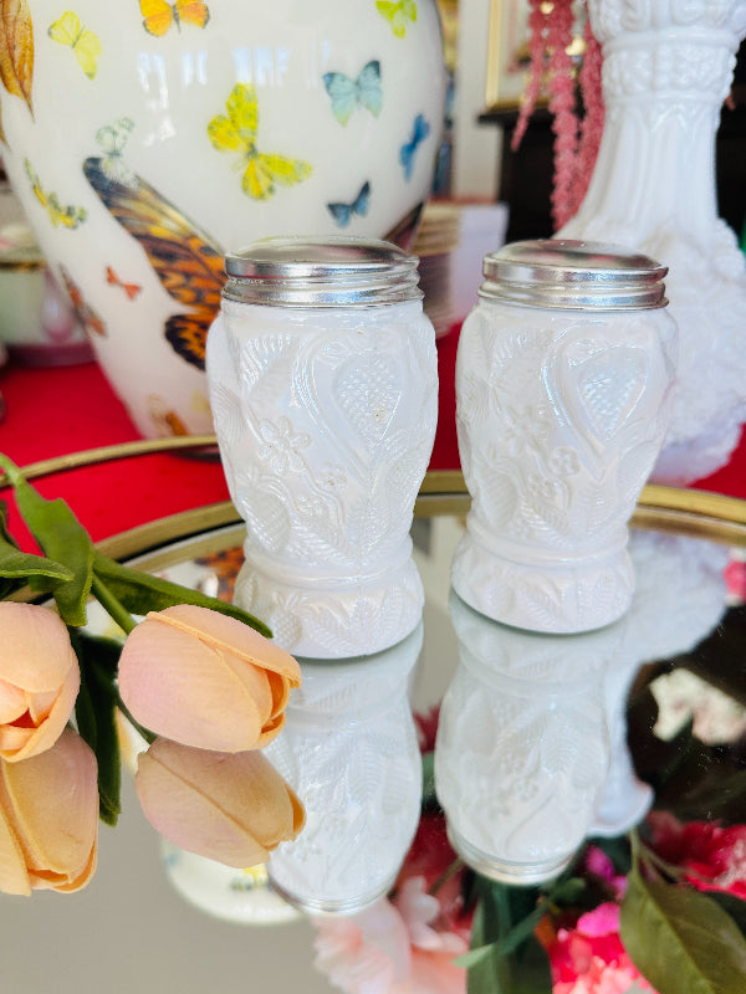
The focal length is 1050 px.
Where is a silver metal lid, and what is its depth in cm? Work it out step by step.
Position in the image: (322, 272)
Opposite edges: (225, 270), (417, 272)
Apparent size = √((417 − 225)² + (272 − 270)²) = 192 px
Real size ≈ 4.3 cm
Depth = focal length × real size / apparent size = 1050 × 4.3 / 192 = 23.5 cm
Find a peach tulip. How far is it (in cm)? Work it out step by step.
Position in the image: (205, 680)
Opposite edges: (122, 652), (285, 706)
Apparent size = √((285 − 122)² + (706 − 652)²) = 172 px
Real size ≈ 3.4 cm
Depth = focal length × real size / apparent size = 1050 × 3.4 / 172 = 20.8 cm
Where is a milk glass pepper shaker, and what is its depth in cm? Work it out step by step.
Position in the image: (323, 436)
Opposite edges: (316, 242), (335, 656)
Apparent size = √((335 − 316)² + (656 − 242)²) = 414 px
Real size ≈ 10.0 cm
Depth = focal length × real size / apparent size = 1050 × 10.0 / 414 = 25.4 cm
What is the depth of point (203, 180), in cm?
31.5
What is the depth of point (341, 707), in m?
0.255
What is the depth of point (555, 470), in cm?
26.5
